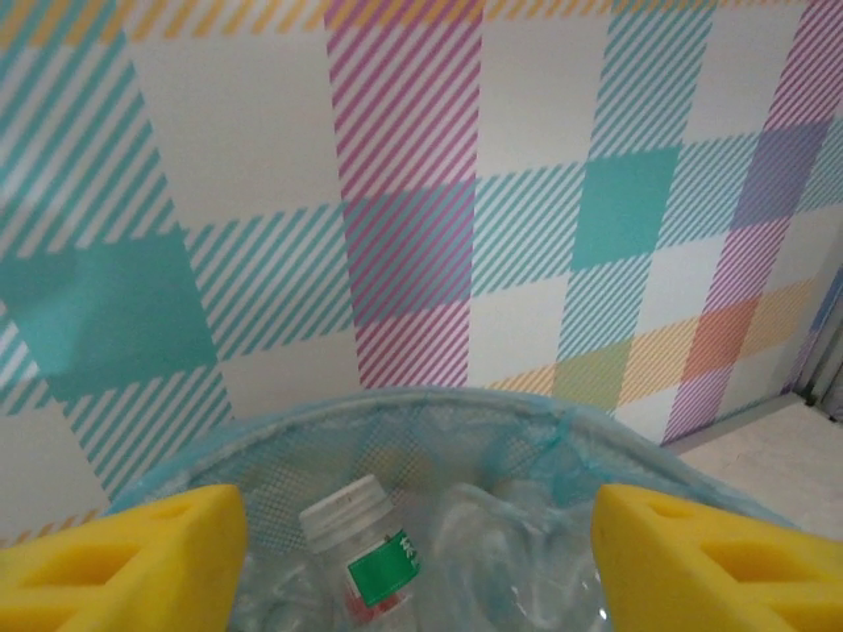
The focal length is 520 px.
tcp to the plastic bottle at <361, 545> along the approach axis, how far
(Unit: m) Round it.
approx. 0.09 m
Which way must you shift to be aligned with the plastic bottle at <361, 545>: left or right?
left
